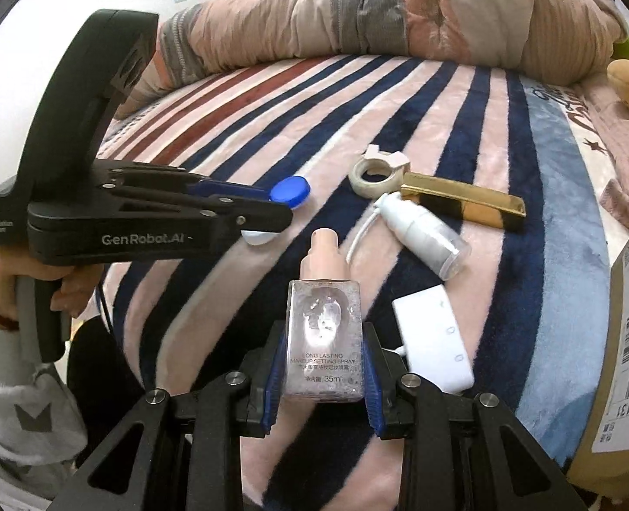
Compared with the surface at x=175, y=78, is the surface at x=383, y=290 closer to the camera? -> yes
What's the depth to the surface at x=380, y=446? Tell me briefly. -> Depth: 94 mm.
How far is the surface at x=352, y=194 from me, looking through this camera? Answer in a sentence. -> The depth is 190 mm.
What distance is the surface at x=450, y=222 from the camera at? Tell me briefly. -> Around 158 mm.
Where along the depth axis is the surface at x=512, y=211, counting from the camera? Answer in a sentence. -> The camera is 134 mm from the surface at x=512, y=211.
what depth is the surface at x=316, y=107 at
Tell me briefly. -> About 302 mm from the camera.
